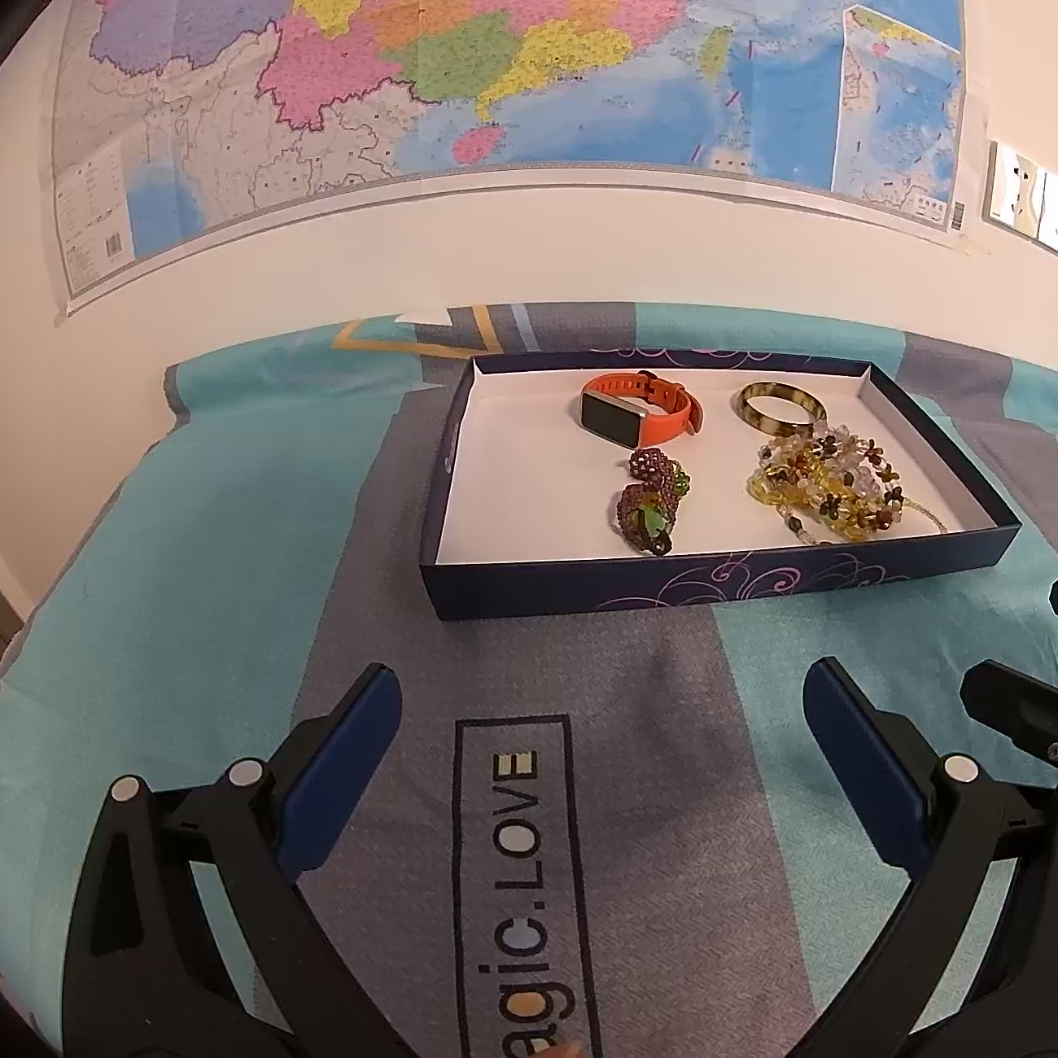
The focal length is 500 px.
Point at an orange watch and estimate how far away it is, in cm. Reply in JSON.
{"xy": [616, 420], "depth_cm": 27.3}
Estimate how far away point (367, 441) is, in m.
0.29
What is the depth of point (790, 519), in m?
0.24
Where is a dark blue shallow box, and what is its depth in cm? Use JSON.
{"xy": [530, 472], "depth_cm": 26.2}
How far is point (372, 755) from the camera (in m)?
0.09
